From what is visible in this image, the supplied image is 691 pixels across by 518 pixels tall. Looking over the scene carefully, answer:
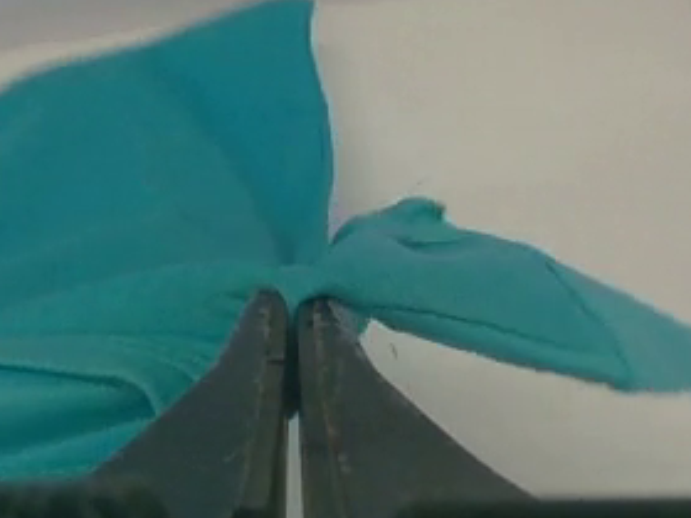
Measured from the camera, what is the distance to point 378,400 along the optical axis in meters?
0.101

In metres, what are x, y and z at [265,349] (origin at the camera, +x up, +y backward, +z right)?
(-0.011, -0.118, -0.010)

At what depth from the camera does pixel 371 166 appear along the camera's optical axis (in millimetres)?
665

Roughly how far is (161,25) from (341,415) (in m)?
0.701

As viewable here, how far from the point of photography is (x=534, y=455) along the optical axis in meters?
0.565

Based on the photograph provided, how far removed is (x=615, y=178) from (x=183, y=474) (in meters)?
0.596

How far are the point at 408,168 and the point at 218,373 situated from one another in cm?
56.1

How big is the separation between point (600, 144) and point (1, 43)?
1.542 feet

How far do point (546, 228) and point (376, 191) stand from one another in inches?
4.53

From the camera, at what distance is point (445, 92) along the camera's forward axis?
0.688 m

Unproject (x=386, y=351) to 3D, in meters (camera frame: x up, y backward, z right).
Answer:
(-0.056, -0.603, 0.025)

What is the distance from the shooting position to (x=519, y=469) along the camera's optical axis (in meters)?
0.562

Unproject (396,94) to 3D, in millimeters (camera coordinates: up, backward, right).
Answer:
(119, -691, 36)

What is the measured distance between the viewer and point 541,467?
0.562m

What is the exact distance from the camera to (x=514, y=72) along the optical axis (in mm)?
689

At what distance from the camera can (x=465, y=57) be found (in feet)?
2.297

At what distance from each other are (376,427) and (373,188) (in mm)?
568

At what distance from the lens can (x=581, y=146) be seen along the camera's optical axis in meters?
0.656
